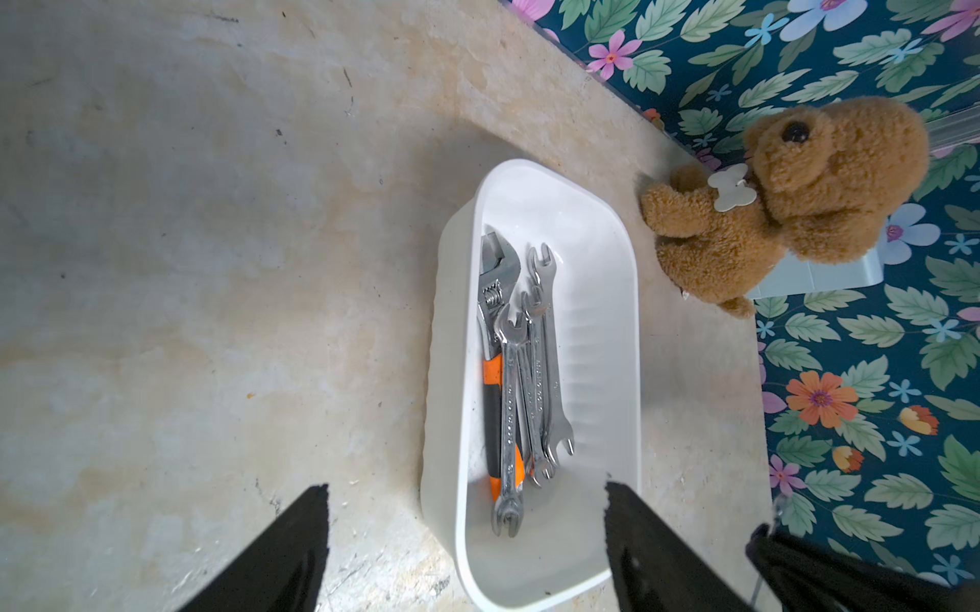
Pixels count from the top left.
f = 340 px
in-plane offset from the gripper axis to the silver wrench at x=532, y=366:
Right 43 millimetres, down 78 millimetres.
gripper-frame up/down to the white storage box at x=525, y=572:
Down 143 millimetres.
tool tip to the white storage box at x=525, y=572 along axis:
55 millimetres.
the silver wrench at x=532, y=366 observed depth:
277 millimetres.
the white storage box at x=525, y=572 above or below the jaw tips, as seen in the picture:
Below.
